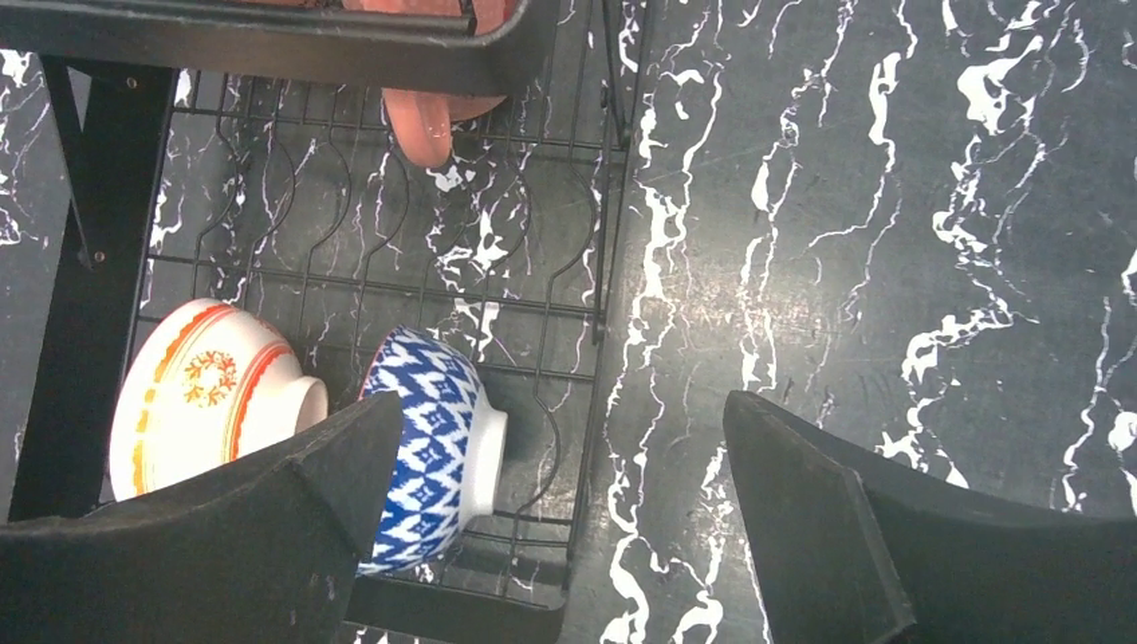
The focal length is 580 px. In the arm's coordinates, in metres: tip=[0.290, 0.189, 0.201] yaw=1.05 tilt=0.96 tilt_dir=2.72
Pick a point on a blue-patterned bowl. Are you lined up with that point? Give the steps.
Blue-patterned bowl: at (448, 468)
Going straight down, the gripper lands at: (597, 385)
Error right in the image ≈ -0.053 m
Error up in the image ≈ -0.032 m
Image right, in the arm's axes = (cos(yaw), sin(yaw)) = (cos(1.05), sin(1.05)) = (0.498, 0.867)
Image up, in the arm's axes = (-sin(yaw), cos(yaw)) = (-0.867, 0.498)
Move = error right × image right + error up × image up = -0.053 × (0.498, 0.867) + (-0.032) × (-0.867, 0.498) = (0.001, -0.062) m
Target = tip + move = (0.290, 0.189) + (0.001, -0.062) = (0.291, 0.127) m
Distance to move = √(0.001² + (-0.062)²) = 0.062 m
Lined up (within 0.02 m)? 0.062 ≥ 0.02, so no
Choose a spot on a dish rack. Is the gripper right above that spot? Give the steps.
Dish rack: at (254, 204)
Going straight down, the gripper lands at: (597, 385)
Error right in the image ≈ -0.214 m
Error up in the image ≈ 0.115 m
Image right, in the arm's axes = (cos(yaw), sin(yaw)) = (cos(1.05), sin(1.05)) = (0.498, 0.867)
Image up, in the arm's axes = (-sin(yaw), cos(yaw)) = (-0.867, 0.498)
Move = error right × image right + error up × image up = -0.214 × (0.498, 0.867) + 0.115 × (-0.867, 0.498) = (-0.206, -0.128) m
Target = tip + move = (0.290, 0.189) + (-0.206, -0.128) = (0.084, 0.061) m
Distance to move = √((-0.206)² + (-0.128)²) = 0.243 m
Lined up (within 0.02 m)? 0.243 ≥ 0.02, so no
